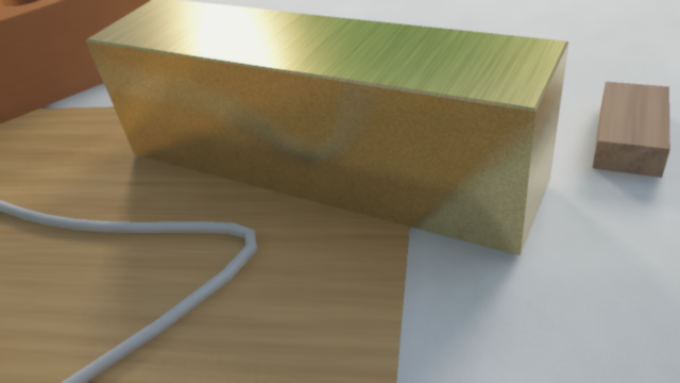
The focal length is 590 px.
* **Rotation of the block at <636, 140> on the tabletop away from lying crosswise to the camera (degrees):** 68
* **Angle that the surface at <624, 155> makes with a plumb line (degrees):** 0
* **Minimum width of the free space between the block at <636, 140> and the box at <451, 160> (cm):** 2
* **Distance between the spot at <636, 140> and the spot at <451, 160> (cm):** 9
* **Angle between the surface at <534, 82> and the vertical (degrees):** 90
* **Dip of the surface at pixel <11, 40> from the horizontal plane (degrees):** 90
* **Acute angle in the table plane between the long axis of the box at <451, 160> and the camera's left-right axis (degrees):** 28
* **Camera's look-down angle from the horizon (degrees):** 40
